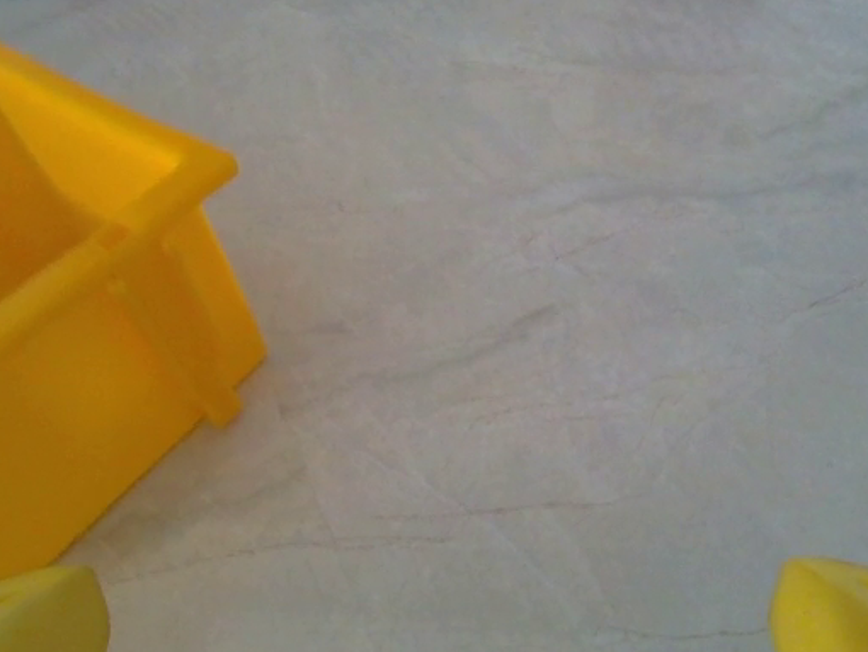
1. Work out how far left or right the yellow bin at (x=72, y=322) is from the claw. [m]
left: 0.08 metres
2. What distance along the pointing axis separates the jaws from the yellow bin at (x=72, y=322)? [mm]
65 millimetres
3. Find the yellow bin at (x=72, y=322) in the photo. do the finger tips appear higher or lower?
lower
